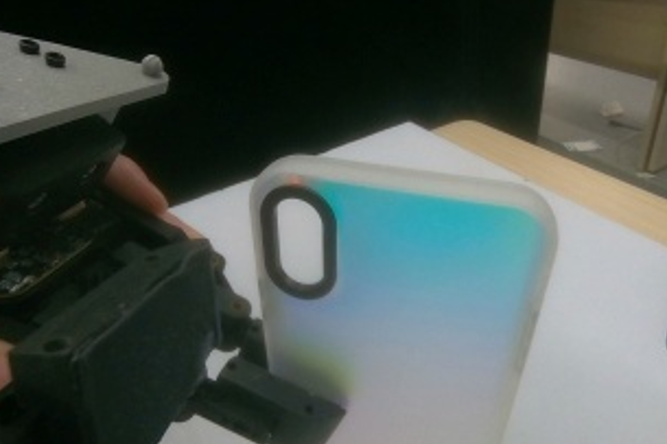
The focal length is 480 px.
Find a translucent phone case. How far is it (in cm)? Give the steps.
Pixel: (399, 329)
Opposite edges: (265, 320), (534, 320)
Size in pixels = 534 - 265 = 269 px
True size: about 7.4 cm
Distance from the camera = focal length * true size / size in pixels = 480 * 7.4 / 269 = 13.2 cm
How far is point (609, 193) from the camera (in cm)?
47.6
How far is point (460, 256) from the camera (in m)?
0.114
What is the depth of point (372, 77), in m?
1.359
